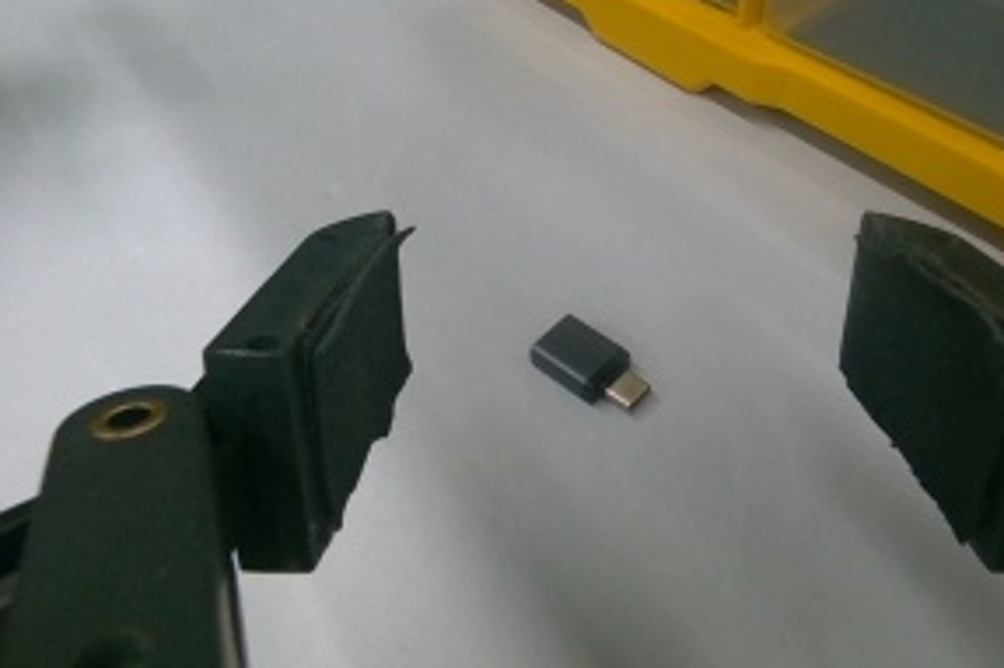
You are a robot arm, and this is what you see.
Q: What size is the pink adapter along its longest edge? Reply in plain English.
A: I'd need a view that shows the pink adapter, and this one doesn't.
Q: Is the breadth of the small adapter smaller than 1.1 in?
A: yes
